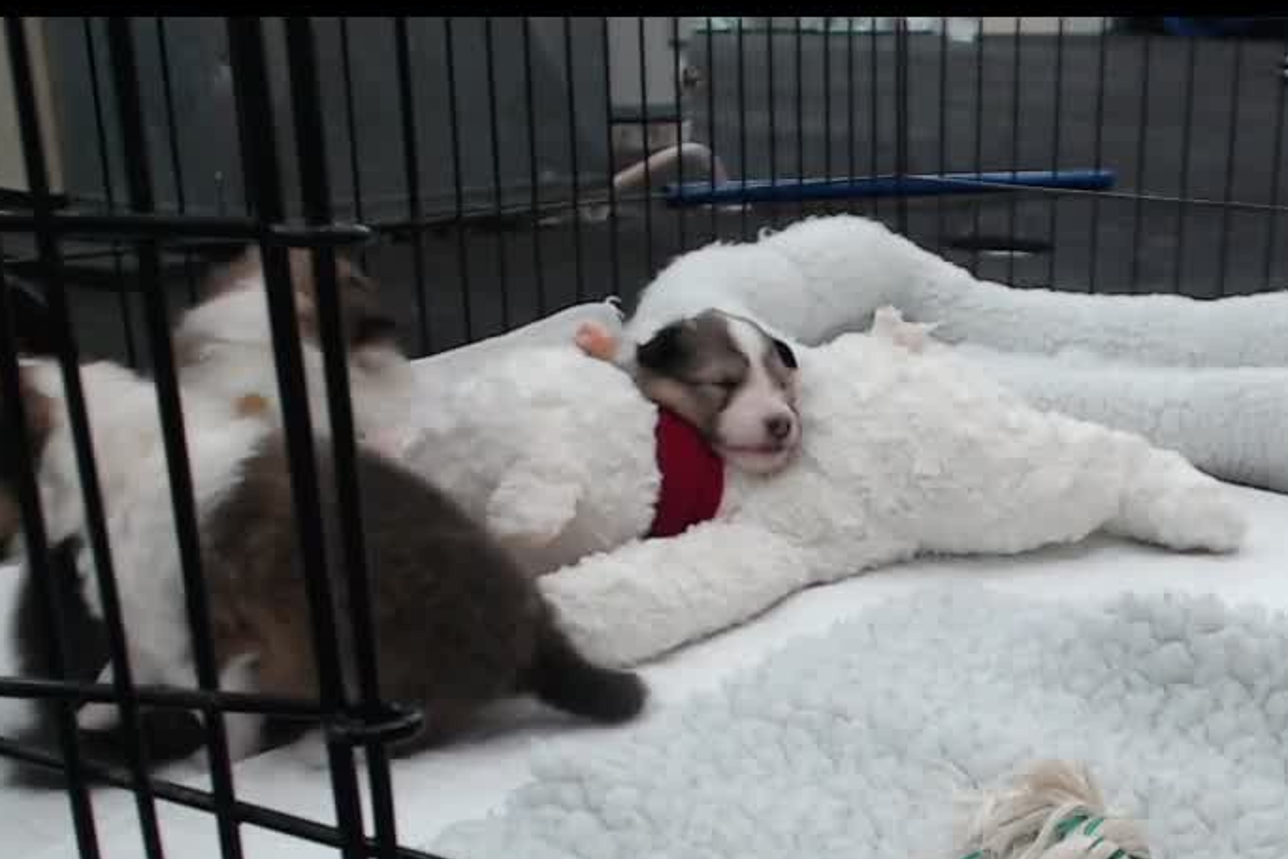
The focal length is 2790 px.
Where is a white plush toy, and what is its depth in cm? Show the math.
Position in the image: (791, 520)
Edges: (430, 477), (1232, 490)
Size in pixels = √((1232 − 430)² + (490 − 477)²) = 802 px
Real size ≈ 33.9 cm
Distance = focal length × real size ÷ size in pixels = 2790 × 33.9 ÷ 802 = 117.9 cm
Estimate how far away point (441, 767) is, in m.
0.98
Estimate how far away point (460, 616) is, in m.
0.95
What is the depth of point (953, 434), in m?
1.20
